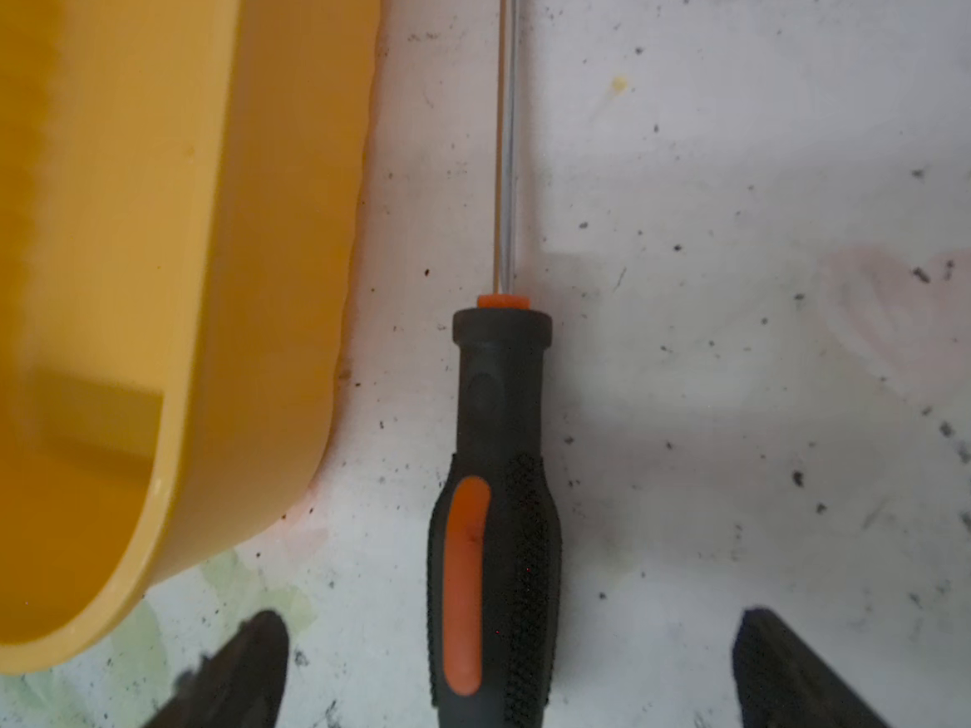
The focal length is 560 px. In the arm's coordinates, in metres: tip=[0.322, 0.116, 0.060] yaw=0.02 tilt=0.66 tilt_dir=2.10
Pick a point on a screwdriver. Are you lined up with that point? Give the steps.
Screwdriver: at (496, 523)
Where the gripper would land, going straight down: (554, 575)
Gap right in the image ≈ -0.011 m
Gap up in the image ≈ 0.011 m
Image right, in the arm's axes = (cos(yaw), sin(yaw)) = (cos(0.02), sin(0.02)) = (1.000, 0.020)
Image up, in the arm's axes = (-sin(yaw), cos(yaw)) = (-0.020, 1.000)
Move = gap right × image right + gap up × image up = -0.011 × (1.000, 0.020) + 0.011 × (-0.020, 1.000) = (-0.011, 0.011) m
New position = tip + move = (0.322, 0.116) + (-0.011, 0.011) = (0.311, 0.127) m
Distance to move = √((-0.011)² + 0.011²) = 0.016 m
Lined up (within 0.02 m)? 0.016 < 0.02, so yes
